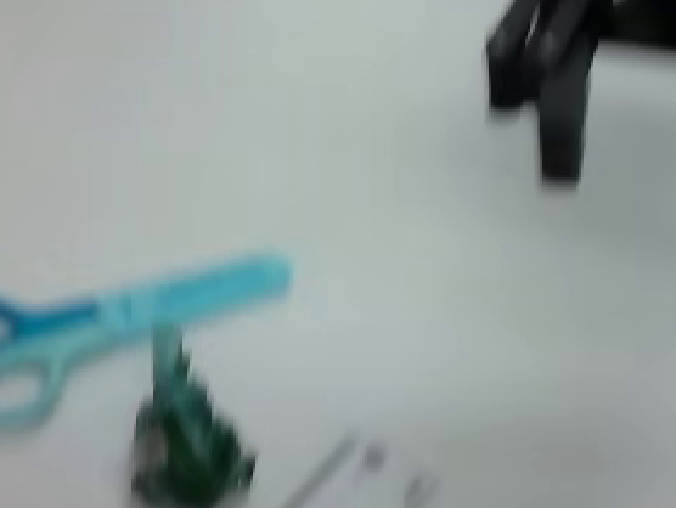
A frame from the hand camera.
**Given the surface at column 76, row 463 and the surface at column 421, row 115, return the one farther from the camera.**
surface at column 421, row 115

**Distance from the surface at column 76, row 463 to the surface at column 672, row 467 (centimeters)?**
18.0

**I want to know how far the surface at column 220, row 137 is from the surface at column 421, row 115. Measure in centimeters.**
8.4

